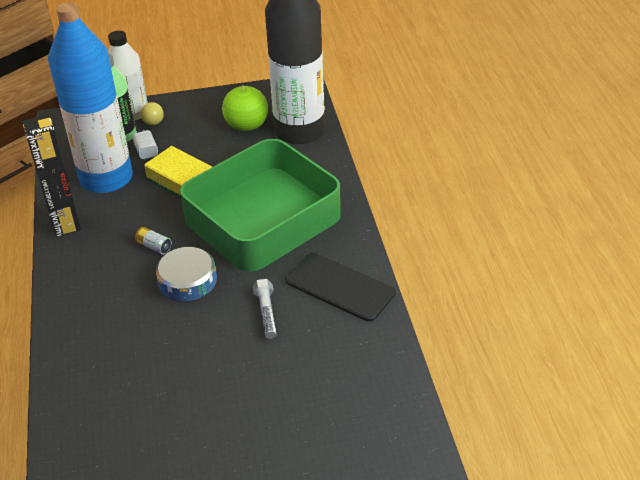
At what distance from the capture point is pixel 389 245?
2376 mm

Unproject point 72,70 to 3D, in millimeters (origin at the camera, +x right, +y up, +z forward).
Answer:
(-361, 247, 1424)

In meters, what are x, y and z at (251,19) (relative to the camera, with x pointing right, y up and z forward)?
(-0.223, 0.718, 3.184)

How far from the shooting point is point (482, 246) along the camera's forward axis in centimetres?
236.3

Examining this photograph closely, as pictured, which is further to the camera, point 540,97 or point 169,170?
point 540,97

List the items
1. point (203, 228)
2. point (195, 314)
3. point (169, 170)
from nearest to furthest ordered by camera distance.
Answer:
point (195, 314), point (203, 228), point (169, 170)

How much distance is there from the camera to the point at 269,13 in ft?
4.973

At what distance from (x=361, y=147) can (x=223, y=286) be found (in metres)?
1.313

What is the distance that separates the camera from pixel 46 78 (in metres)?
2.596

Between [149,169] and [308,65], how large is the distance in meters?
0.306

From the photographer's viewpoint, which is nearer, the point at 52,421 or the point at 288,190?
the point at 52,421

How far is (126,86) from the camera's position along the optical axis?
1.629m

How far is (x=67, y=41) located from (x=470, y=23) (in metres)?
1.948

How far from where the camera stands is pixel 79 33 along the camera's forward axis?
1.415m

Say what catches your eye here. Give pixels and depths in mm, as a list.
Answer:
- bolt (264, 295): 1373 mm
- box (51, 174): 1432 mm

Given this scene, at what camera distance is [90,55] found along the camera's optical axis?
4.684 feet

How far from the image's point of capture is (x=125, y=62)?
5.417 feet

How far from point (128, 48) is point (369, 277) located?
59.9 centimetres
